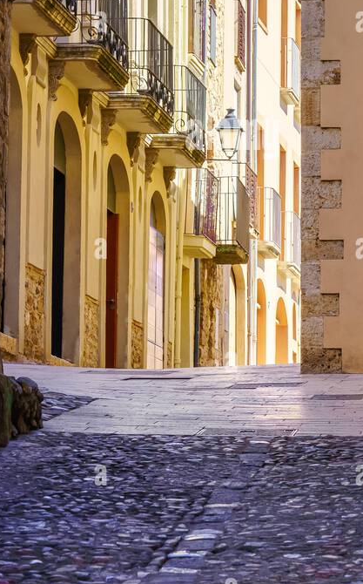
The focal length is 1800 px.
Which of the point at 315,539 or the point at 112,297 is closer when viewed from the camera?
the point at 315,539

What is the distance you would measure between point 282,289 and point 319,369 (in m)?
22.5

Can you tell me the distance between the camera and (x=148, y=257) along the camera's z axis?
25.7m

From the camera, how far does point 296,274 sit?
128 feet

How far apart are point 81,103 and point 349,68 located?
20.9 feet

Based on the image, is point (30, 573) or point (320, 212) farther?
point (320, 212)

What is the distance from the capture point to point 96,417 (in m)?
11.4

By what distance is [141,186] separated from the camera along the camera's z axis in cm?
2534

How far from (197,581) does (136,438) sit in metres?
3.83

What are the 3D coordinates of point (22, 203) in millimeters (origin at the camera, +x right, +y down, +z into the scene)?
(-1610, -893, 18220)

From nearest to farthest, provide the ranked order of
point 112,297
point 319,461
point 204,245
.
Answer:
point 319,461 → point 112,297 → point 204,245

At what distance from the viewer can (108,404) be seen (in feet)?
40.2

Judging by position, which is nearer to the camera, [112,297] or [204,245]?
[112,297]

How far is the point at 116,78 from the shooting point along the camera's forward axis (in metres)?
21.3

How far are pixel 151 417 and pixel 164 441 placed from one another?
1273mm

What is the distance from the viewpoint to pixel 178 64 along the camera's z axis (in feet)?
89.8

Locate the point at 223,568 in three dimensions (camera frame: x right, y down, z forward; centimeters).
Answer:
(16, 103, 681)

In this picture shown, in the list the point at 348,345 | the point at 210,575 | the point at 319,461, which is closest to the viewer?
the point at 210,575

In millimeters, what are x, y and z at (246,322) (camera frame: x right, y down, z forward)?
(1217, 575, 33615)

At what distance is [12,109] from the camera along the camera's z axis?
18.5 meters

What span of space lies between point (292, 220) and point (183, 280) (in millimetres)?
10286

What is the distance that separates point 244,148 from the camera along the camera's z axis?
32.4 m

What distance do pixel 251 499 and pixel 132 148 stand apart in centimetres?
1648
